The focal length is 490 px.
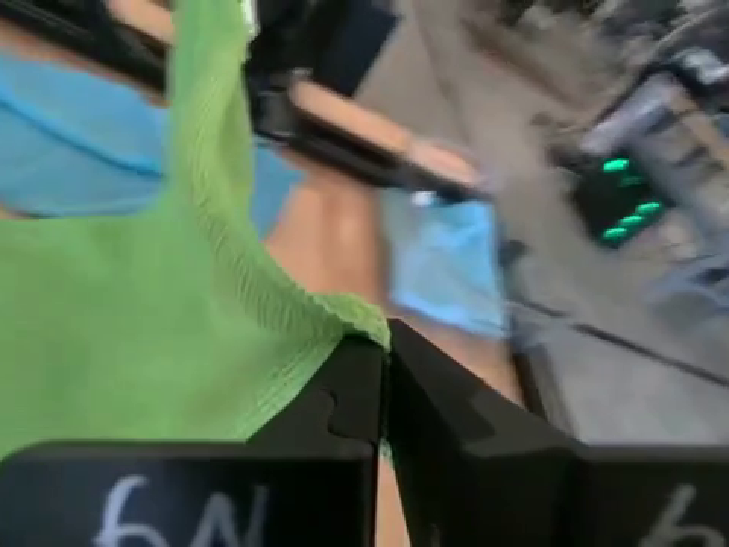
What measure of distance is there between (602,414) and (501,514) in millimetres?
2440

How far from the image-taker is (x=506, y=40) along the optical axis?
15.493 ft

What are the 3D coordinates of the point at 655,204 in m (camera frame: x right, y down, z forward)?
(1.802, -0.430, 3.183)

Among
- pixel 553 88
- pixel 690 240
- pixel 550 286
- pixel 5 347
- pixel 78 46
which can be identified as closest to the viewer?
pixel 5 347

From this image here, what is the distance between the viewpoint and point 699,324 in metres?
3.329

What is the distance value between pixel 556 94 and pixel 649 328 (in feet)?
8.602

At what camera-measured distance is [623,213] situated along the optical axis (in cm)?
329.1

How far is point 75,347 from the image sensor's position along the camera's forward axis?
0.312 meters

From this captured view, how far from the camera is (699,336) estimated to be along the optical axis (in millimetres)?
3213

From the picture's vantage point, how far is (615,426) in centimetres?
219.2

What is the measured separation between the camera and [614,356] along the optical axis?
8.385 feet

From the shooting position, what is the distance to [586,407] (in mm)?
2162

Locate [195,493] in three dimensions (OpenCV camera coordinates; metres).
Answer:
(-0.012, 0.016, 0.035)

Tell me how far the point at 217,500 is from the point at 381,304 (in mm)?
480

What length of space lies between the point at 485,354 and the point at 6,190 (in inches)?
18.71

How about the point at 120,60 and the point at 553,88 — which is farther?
the point at 553,88

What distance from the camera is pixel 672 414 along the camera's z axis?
8.163ft

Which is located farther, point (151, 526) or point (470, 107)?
point (470, 107)

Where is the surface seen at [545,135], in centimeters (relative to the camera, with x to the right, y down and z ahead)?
(145.2, -110.7, 407.6)

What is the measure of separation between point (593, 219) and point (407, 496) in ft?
12.127

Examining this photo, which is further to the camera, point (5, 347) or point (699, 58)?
point (699, 58)

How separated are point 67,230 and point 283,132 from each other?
0.279 meters

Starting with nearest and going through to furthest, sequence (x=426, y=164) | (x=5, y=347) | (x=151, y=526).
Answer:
1. (x=151, y=526)
2. (x=5, y=347)
3. (x=426, y=164)
